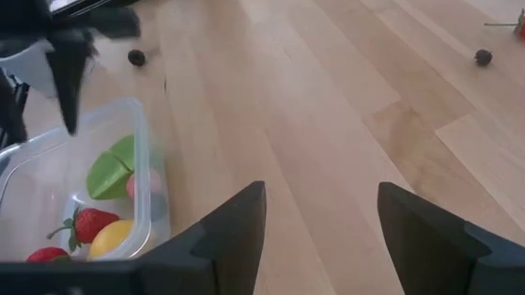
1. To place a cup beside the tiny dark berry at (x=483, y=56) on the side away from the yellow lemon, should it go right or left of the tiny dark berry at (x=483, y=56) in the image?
Right.
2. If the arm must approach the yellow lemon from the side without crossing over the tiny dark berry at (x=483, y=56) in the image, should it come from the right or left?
Left.
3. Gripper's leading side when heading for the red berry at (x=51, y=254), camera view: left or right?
Left.
